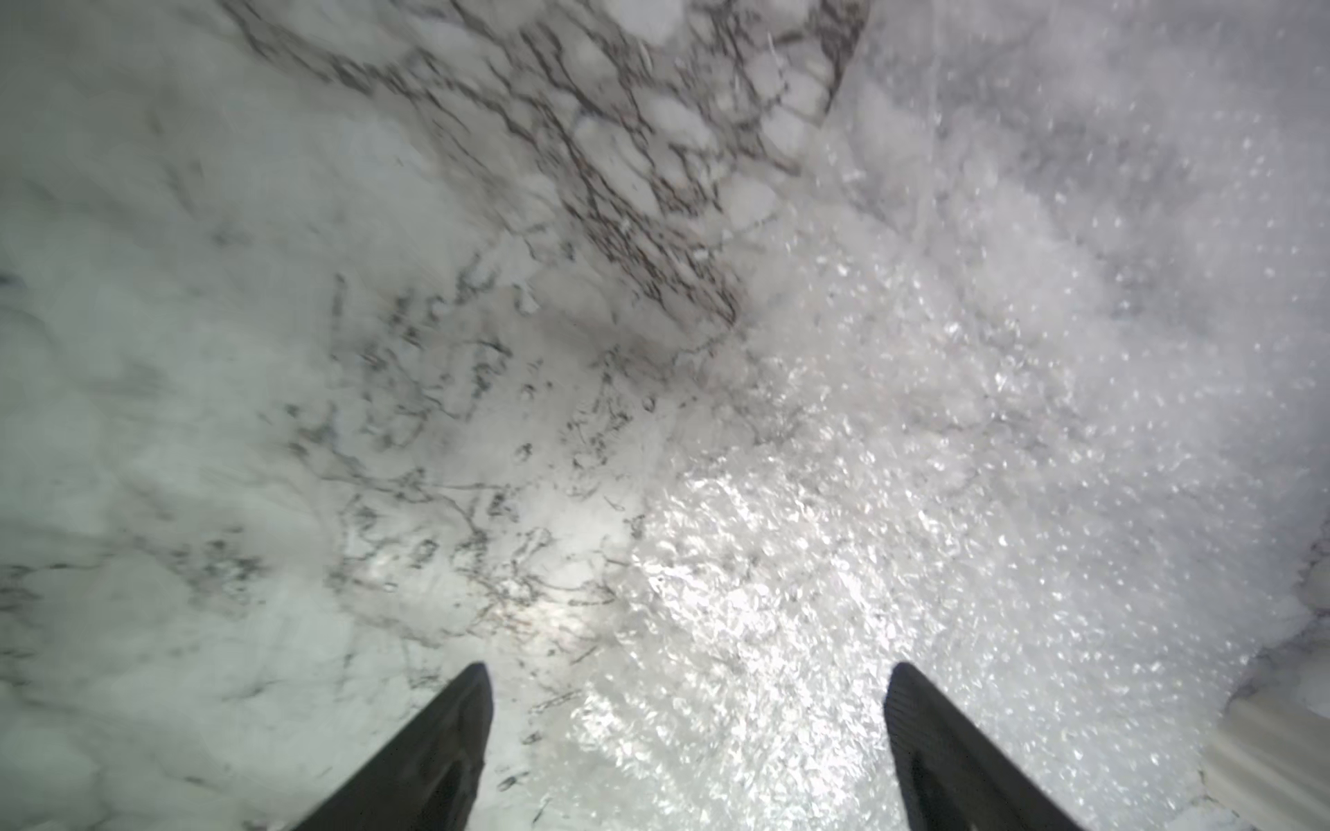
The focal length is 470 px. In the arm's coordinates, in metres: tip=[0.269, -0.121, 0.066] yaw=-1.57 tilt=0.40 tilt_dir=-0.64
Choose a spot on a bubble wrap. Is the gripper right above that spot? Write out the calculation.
Bubble wrap: pixel (995, 474)
Spot straight below the gripper: (634, 560)
Offset right in the picture ~ 0.139 m
Offset up in the picture ~ 0.018 m
Picture right, in the arm's axes = (cos(yaw), sin(yaw)) = (cos(-1.57), sin(-1.57)) = (0.001, -1.000)
Picture up, in the arm's axes = (-sin(yaw), cos(yaw)) = (1.000, 0.001)
Move = offset right * picture right + offset up * picture up = 0.139 * (0.001, -1.000) + 0.018 * (1.000, 0.001) = (0.018, -0.139) m
Goal = tip + move = (0.269, -0.121) + (0.018, -0.139) = (0.287, -0.260) m
Distance to move = sqrt(0.018**2 + (-0.139)**2) = 0.140 m
Lined up (within 0.02 m)? 0.140 >= 0.02, so no
